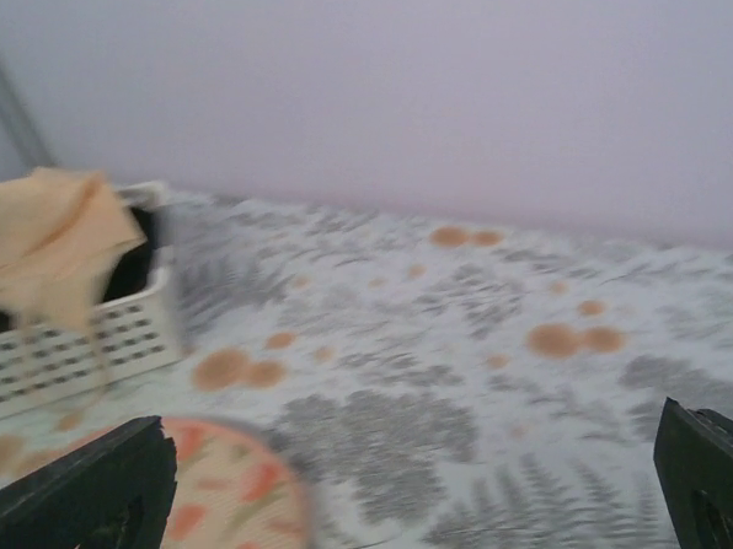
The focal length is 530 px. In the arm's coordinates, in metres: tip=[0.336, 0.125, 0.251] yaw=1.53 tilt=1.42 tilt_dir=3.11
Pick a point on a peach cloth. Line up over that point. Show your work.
Peach cloth: at (11, 247)
Where the gripper would land: below the picture
Error right in the picture ≈ -0.329 m
Error up in the picture ≈ 0.269 m
Picture right, in the arm's axes = (cos(yaw), sin(yaw)) = (cos(1.53), sin(1.53)) = (0.041, 0.999)
Picture up, in the arm's axes = (-sin(yaw), cos(yaw)) = (-0.999, 0.041)
Move = error right · picture right + error up · picture up = -0.329 · (0.041, 0.999) + 0.269 · (-0.999, 0.041) = (-0.282, -0.318) m
Goal = tip + move = (0.336, 0.125) + (-0.282, -0.318) = (0.054, -0.193) m
Distance to move = √((-0.282)² + (-0.318)²) = 0.425 m
Lined up before moving (within 0.02 m)? 0.425 ≥ 0.02, so no
